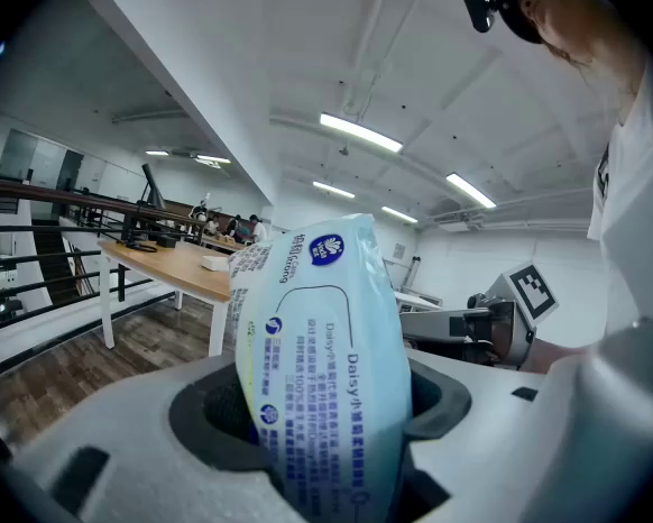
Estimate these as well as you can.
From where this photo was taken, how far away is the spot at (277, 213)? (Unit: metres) 5.79m
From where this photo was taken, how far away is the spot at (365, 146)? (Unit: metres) 3.14m
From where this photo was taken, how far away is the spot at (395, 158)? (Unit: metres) 3.23m
